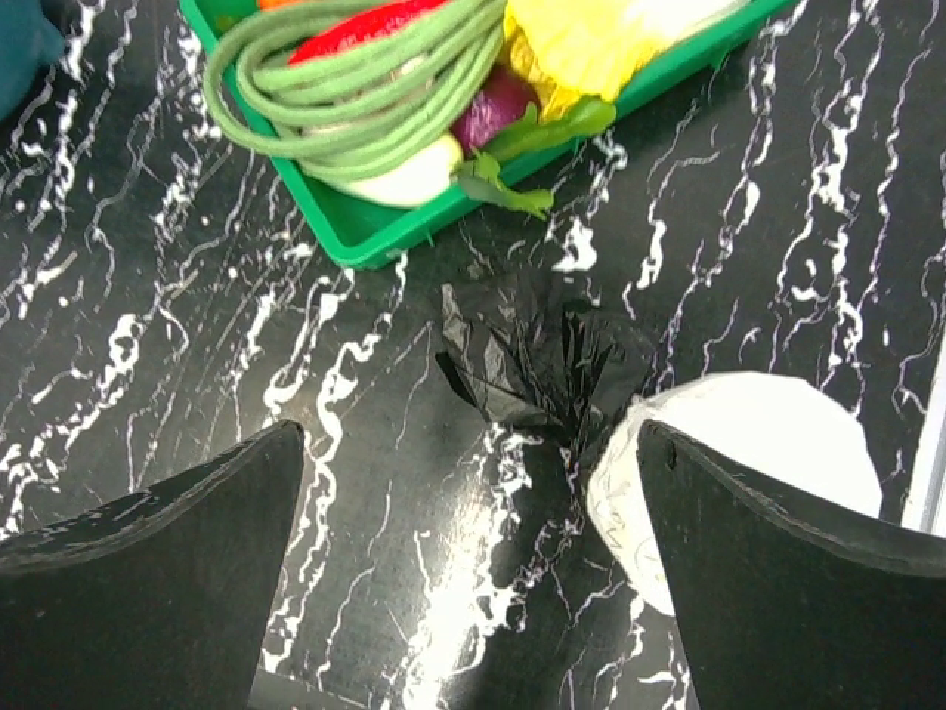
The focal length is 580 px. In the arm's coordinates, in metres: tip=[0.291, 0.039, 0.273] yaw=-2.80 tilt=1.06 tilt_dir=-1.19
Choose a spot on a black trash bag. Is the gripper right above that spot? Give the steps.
Black trash bag: at (547, 363)
Where the gripper would land: (501, 460)
Offset right in the picture ≈ 0.033 m
Offset up in the picture ≈ 0.062 m
Picture right, in the arm's axes = (cos(yaw), sin(yaw)) = (cos(-2.80), sin(-2.80)) = (-0.942, -0.335)
Picture up, in the arm's axes = (-sin(yaw), cos(yaw)) = (0.335, -0.942)
Move = offset right × picture right + offset up × picture up = 0.033 × (-0.942, -0.335) + 0.062 × (0.335, -0.942) = (-0.010, -0.069) m
Goal = tip + move = (0.291, 0.039) + (-0.010, -0.069) = (0.281, -0.030) m
Length of the move = √((-0.010)² + (-0.069)²) = 0.070 m
Lined up (within 0.02 m)? 0.070 ≥ 0.02, so no
